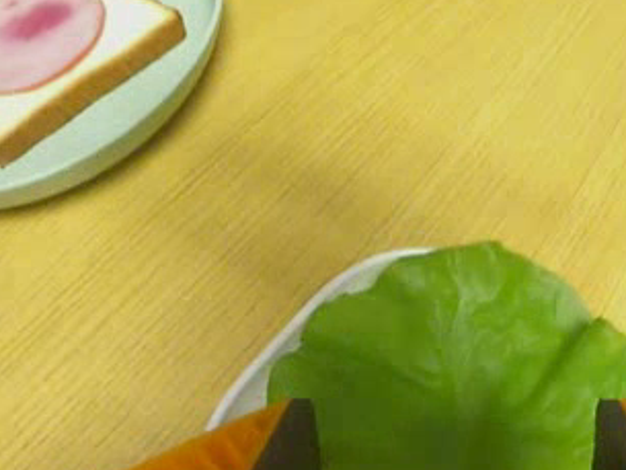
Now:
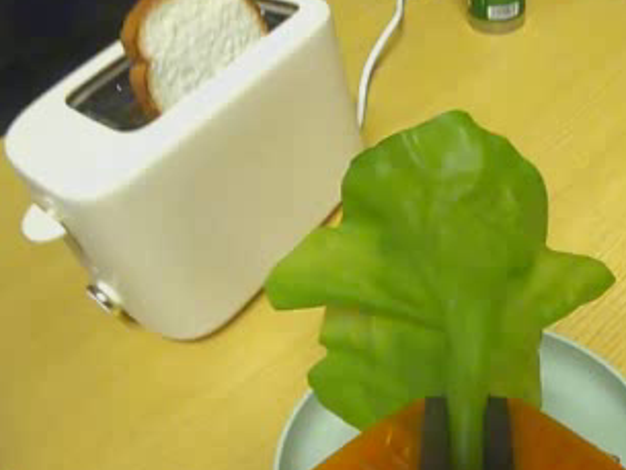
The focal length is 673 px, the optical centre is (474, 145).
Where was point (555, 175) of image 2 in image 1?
out of view
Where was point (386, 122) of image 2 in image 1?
out of view
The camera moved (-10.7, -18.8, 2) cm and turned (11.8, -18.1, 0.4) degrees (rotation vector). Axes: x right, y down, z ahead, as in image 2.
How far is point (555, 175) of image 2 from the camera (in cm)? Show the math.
Same point in image 1: out of view, so can't triangulate
Estimated depth ~ 51.2 cm
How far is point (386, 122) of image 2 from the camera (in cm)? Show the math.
Same point in image 1: out of view, so can't triangulate
Estimated depth ~ 57.6 cm
